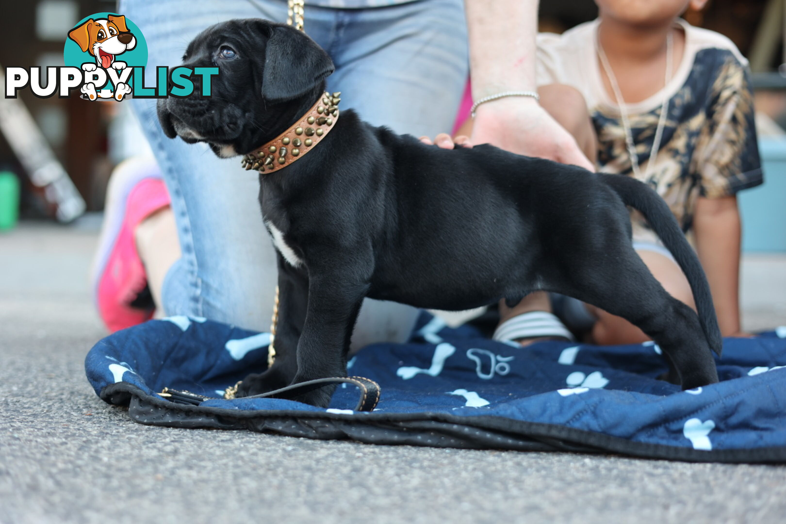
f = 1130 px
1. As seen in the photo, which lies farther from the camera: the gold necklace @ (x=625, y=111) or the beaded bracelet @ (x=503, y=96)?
The gold necklace
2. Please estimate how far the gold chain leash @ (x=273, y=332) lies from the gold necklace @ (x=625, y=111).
51.0 centimeters
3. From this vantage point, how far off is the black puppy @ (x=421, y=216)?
98.8 centimeters
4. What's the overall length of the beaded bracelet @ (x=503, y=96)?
6.2 centimeters
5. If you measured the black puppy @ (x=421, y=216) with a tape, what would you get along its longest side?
50.9 centimeters
